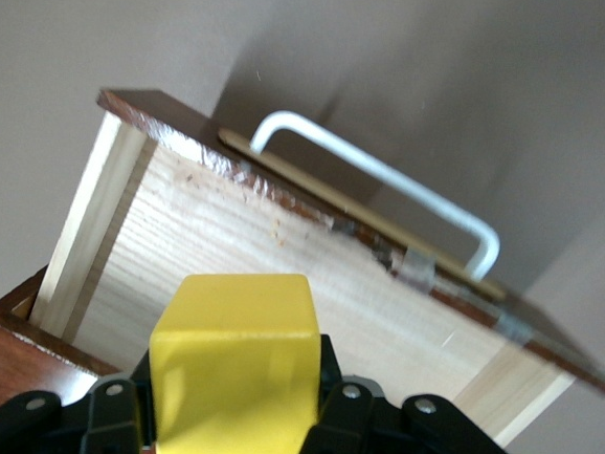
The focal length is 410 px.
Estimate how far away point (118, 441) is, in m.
0.089
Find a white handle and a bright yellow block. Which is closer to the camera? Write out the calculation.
White handle: pixel (283, 120), depth ≈ 23.9 cm
Bright yellow block: pixel (236, 342), depth ≈ 11.6 cm
Compare the depths: 11.6 < 23.9
Closer: bright yellow block
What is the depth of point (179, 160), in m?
0.287
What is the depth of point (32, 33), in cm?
39.1
